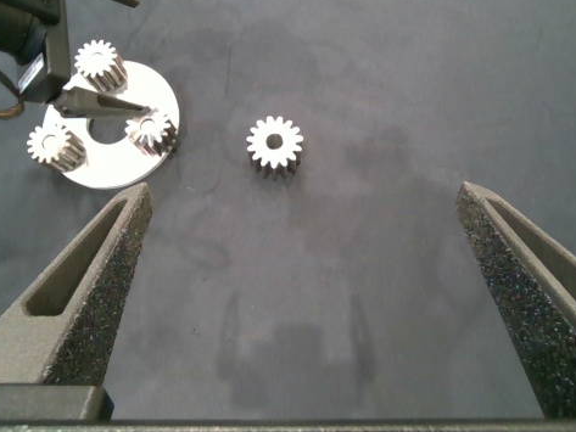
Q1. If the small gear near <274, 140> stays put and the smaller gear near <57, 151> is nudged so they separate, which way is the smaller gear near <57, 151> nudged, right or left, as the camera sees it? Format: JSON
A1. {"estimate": "left"}

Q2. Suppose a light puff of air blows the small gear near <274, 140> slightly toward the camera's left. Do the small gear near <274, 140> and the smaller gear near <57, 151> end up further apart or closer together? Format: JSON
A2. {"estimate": "closer together"}

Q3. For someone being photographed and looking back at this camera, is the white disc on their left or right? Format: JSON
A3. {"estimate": "right"}

